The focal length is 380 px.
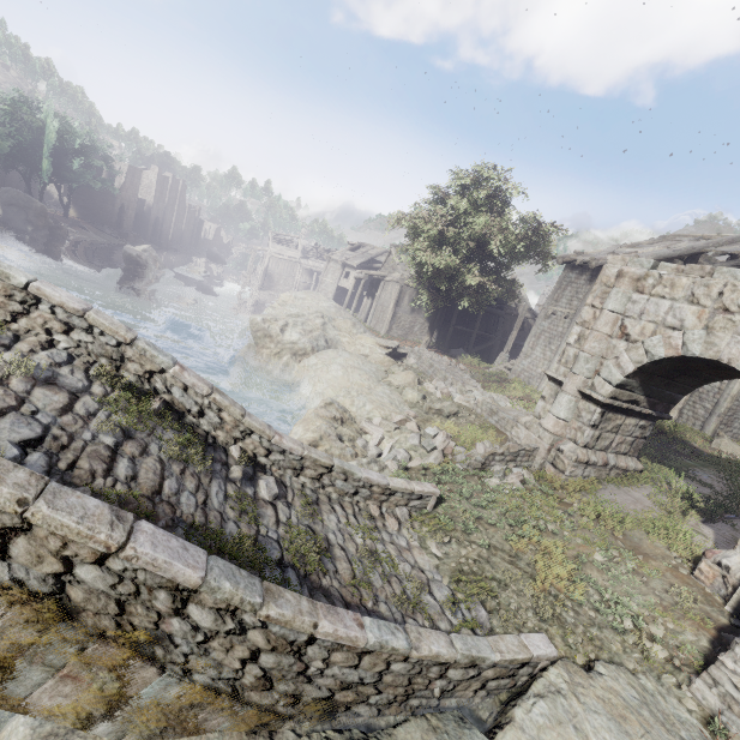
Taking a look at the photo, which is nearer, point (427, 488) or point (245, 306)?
point (427, 488)

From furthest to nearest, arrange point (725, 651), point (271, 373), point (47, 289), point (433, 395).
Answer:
1. point (271, 373)
2. point (433, 395)
3. point (725, 651)
4. point (47, 289)

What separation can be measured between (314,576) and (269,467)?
241 cm

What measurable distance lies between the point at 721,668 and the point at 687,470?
8.36 metres

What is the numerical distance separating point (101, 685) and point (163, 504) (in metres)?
1.69

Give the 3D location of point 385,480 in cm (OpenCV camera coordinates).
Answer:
(34, 245, 858)

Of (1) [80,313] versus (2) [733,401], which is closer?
(1) [80,313]

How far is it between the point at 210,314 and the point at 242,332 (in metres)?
10.2

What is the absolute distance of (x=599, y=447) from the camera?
1106cm

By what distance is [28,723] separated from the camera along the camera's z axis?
3.92 m

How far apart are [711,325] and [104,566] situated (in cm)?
1143

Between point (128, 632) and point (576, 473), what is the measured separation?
10816 millimetres

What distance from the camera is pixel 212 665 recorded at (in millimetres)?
3870

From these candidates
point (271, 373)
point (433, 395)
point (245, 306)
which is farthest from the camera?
point (245, 306)

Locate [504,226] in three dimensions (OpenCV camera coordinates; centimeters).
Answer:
(785, -844, 2242)

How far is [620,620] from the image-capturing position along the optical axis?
22.5 ft

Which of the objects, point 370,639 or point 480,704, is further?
point 480,704

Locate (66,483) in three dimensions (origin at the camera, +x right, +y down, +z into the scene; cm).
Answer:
(-309, 116, 390)

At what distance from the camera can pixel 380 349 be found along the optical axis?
70.3 ft

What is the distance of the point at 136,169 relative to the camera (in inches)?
2329

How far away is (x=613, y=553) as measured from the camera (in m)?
8.26

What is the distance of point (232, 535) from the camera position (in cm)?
520

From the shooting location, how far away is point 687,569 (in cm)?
804
